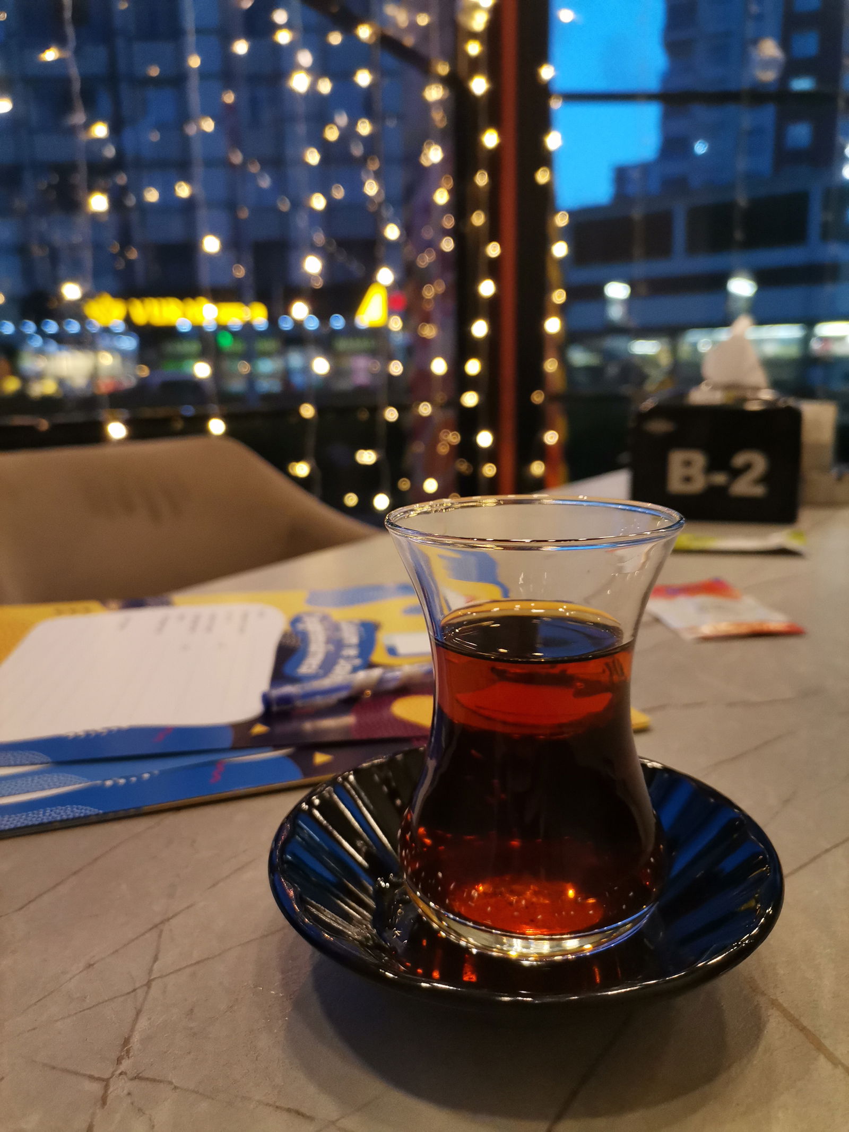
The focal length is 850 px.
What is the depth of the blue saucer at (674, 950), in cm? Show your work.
Edge pixels: (268, 868), (783, 891)
True span ≈ 11.8 cm
Span in pixels = √((783 - 268)² + (891 - 868)²) = 516 px
Depth = focal length · true span / span in pixels = 850 · 11.8 / 516 = 19.4 cm
